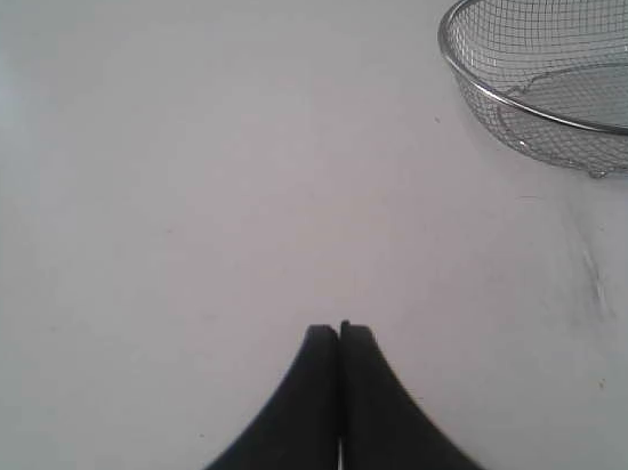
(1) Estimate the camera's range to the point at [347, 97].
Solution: around 430 mm
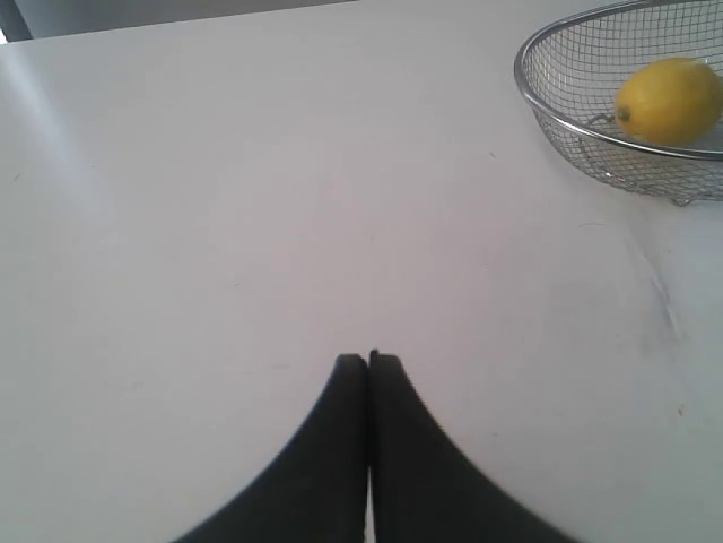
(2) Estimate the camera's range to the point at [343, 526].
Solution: around 62 mm
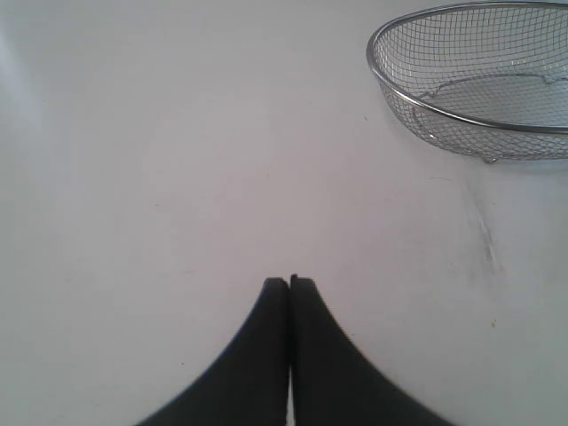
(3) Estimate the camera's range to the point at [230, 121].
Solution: around 404 mm
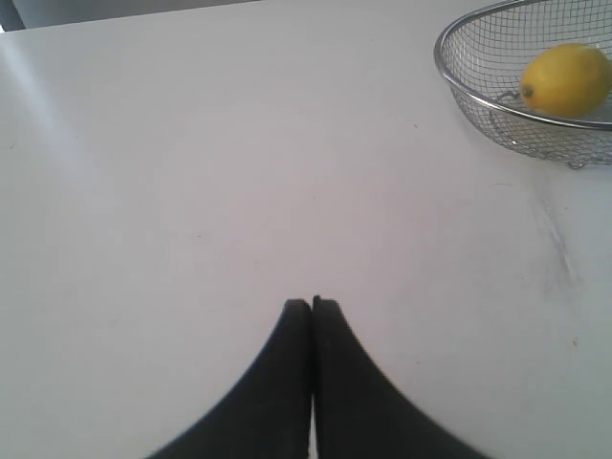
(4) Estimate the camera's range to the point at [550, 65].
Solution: around 354 mm
